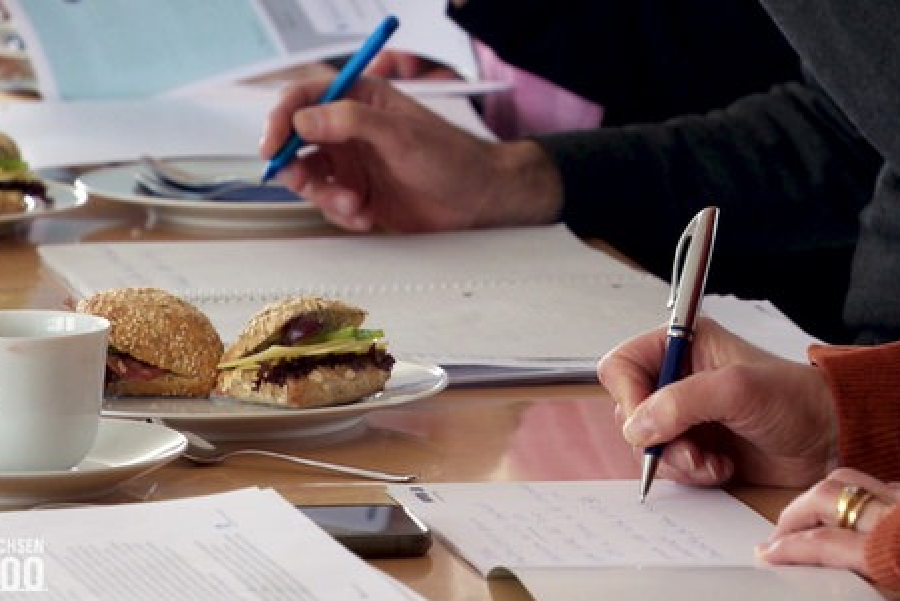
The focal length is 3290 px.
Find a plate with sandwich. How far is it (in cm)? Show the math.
Position in the image: (252, 372)
Edges: (108, 356), (444, 384)
Size in pixels = √((444 − 108)² + (384 − 356)²) = 337 px
True size ≈ 16.8 cm
Distance = focal length × true size ÷ size in pixels = 3290 × 16.8 ÷ 337 = 164.0 cm
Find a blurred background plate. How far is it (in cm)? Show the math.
Position in the image: (208, 208)
Edges: (76, 180), (328, 224)
Size in pixels = √((328 − 76)² + (224 − 180)²) = 256 px
True size ≈ 17.3 cm
Distance = focal length × true size ÷ size in pixels = 3290 × 17.3 ÷ 256 = 222.3 cm
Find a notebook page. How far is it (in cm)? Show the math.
Position in the image: (406, 286)
Edges: (40, 250), (663, 310)
Size in pixels = √((663 − 40)² + (310 − 250)²) = 626 px
True size ≈ 37.8 cm
Distance = focal length × true size ÷ size in pixels = 3290 × 37.8 ÷ 626 = 198.7 cm
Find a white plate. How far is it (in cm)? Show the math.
Position in the image: (278, 418)
Edges: (106, 414), (442, 390)
Size in pixels = √((442 − 106)² + (414 − 390)²) = 337 px
True size ≈ 16.5 cm
Distance = focal length × true size ÷ size in pixels = 3290 × 16.5 ÷ 337 = 161.1 cm
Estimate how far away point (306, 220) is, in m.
2.244
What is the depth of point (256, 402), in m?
1.636
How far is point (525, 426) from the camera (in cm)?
167.0
